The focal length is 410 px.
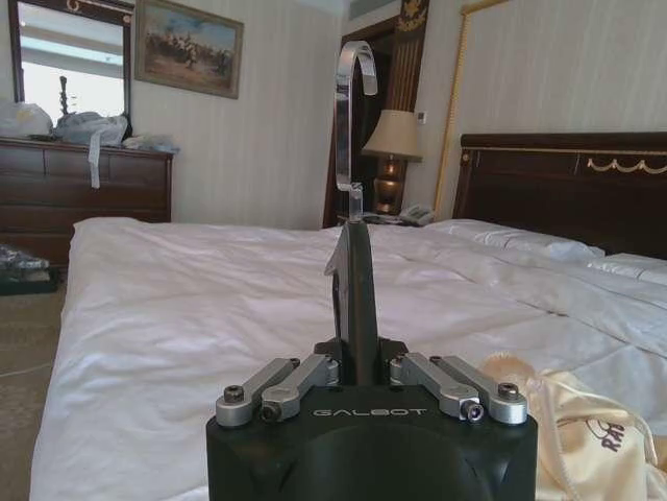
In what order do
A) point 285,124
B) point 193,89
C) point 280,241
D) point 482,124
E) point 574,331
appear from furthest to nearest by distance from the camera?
point 285,124 → point 193,89 → point 482,124 → point 280,241 → point 574,331

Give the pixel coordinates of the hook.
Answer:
(346, 116)

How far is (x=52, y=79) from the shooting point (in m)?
2.832

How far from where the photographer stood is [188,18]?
319.9cm

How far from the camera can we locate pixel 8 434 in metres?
1.280

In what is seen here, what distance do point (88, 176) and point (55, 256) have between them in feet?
1.874

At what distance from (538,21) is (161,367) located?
2.572 meters

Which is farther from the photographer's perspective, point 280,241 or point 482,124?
point 482,124

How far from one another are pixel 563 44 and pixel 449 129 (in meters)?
0.816

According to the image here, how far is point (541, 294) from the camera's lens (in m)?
1.085

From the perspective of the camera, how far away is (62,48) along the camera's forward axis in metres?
2.820

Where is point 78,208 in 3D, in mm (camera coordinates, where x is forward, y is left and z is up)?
(2717, 1715, 321)

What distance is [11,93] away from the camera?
274.2 cm

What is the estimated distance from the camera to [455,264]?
136.2cm

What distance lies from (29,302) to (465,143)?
108.13 inches

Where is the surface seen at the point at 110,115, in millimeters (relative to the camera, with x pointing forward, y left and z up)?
(3067, 1693, 1062)

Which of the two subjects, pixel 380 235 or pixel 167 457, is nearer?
pixel 167 457

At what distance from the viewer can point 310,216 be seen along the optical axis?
419.7 cm
